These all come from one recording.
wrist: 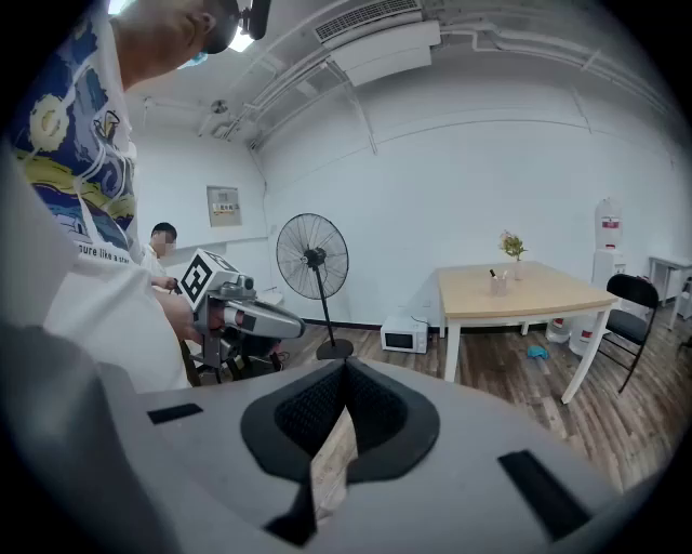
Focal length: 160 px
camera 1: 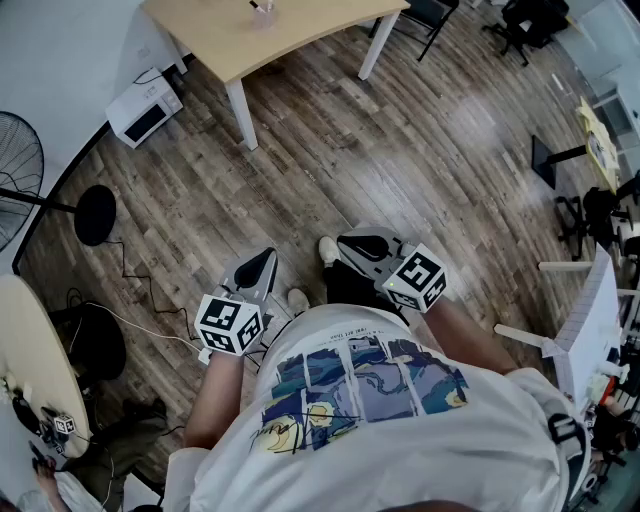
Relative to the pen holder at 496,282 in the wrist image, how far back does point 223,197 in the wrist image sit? 1.19 m
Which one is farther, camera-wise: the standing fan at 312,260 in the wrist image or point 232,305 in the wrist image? the standing fan at 312,260 in the wrist image
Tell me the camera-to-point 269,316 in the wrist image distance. 0.18 m
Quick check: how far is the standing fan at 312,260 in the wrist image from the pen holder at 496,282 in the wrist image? 1.32 m
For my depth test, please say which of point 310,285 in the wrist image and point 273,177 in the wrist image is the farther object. point 273,177 in the wrist image
